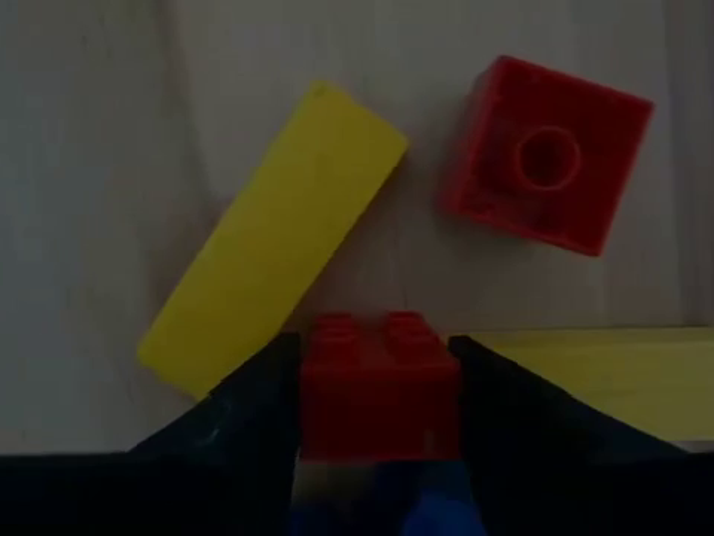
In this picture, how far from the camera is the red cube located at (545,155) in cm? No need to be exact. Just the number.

9

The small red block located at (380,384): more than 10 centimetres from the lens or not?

No

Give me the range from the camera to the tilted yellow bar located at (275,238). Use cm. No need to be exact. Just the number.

10

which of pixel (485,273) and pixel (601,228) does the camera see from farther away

pixel (485,273)

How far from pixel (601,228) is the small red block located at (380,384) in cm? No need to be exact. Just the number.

5

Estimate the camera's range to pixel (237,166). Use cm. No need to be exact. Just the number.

11

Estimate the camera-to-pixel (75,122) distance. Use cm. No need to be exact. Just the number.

11

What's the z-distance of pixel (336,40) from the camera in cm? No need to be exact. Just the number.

11

